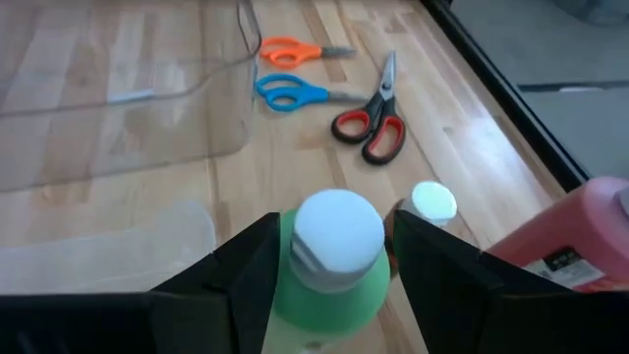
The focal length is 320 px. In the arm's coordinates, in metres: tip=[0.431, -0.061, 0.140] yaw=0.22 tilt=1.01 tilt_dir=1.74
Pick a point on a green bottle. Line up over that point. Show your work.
Green bottle: at (332, 279)
Going straight down, the gripper lands at: (344, 230)
Error right in the picture ≈ -0.005 m
Error up in the picture ≈ -0.018 m
Picture right, in the arm's axes = (cos(yaw), sin(yaw)) = (cos(0.22), sin(0.22)) = (0.976, 0.218)
Picture up, in the arm's axes = (-sin(yaw), cos(yaw)) = (-0.218, 0.976)
Move = error right × picture right + error up × picture up = -0.005 × (0.976, 0.218) + (-0.018) × (-0.218, 0.976) = (-0.001, -0.019) m
Goal = tip + move = (0.431, -0.061) + (-0.001, -0.019) = (0.430, -0.080) m
Length of the move = √((-0.001)² + (-0.019)²) = 0.019 m
Already lined up (within 0.02 m)? 0.019 < 0.02, so yes
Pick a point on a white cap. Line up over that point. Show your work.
White cap: at (337, 241)
Going straight down, the gripper lands at: (344, 230)
Error right in the picture ≈ -0.004 m
Error up in the picture ≈ -0.010 m
Picture right, in the arm's axes = (cos(yaw), sin(yaw)) = (cos(0.22), sin(0.22)) = (0.976, 0.218)
Picture up, in the arm's axes = (-sin(yaw), cos(yaw)) = (-0.218, 0.976)
Move = error right × picture right + error up × picture up = -0.004 × (0.976, 0.218) + (-0.010) × (-0.218, 0.976) = (-0.002, -0.011) m
Goal = tip + move = (0.431, -0.061) + (-0.002, -0.011) = (0.429, -0.072) m
Length of the move = √((-0.002)² + (-0.011)²) = 0.011 m
Already lined up (within 0.02 m)? 0.011 < 0.02, so yes
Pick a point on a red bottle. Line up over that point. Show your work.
Red bottle: at (568, 246)
Going straight down, the gripper lands at: (344, 230)
Error right in the picture ≈ 0.117 m
Error up in the picture ≈ 0.016 m (as if seen from straight overhead; perspective puts the point's pixel below the landing spot)
Picture right, in the arm's axes = (cos(yaw), sin(yaw)) = (cos(0.22), sin(0.22)) = (0.976, 0.218)
Picture up, in the arm's axes = (-sin(yaw), cos(yaw)) = (-0.218, 0.976)
Move = error right × picture right + error up × picture up = 0.117 × (0.976, 0.218) + 0.016 × (-0.218, 0.976) = (0.111, 0.041) m
Goal = tip + move = (0.431, -0.061) + (0.111, 0.041) = (0.542, -0.020) m
Length of the move = √(0.111² + 0.041²) = 0.118 m
Already lined up (within 0.02 m)? 0.118 ≥ 0.02, so no
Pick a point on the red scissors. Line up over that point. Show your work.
Red scissors: at (378, 117)
Going straight down, the gripper lands at: (344, 230)
Error right in the picture ≈ 0.071 m
Error up in the picture ≈ 0.213 m
Picture right, in the arm's axes = (cos(yaw), sin(yaw)) = (cos(0.22), sin(0.22)) = (0.976, 0.218)
Picture up, in the arm's axes = (-sin(yaw), cos(yaw)) = (-0.218, 0.976)
Move = error right × picture right + error up × picture up = 0.071 × (0.976, 0.218) + 0.213 × (-0.218, 0.976) = (0.023, 0.223) m
Goal = tip + move = (0.431, -0.061) + (0.023, 0.223) = (0.454, 0.162) m
Length of the move = √(0.023² + 0.223²) = 0.224 m
Already lined up (within 0.02 m)? 0.224 ≥ 0.02, so no
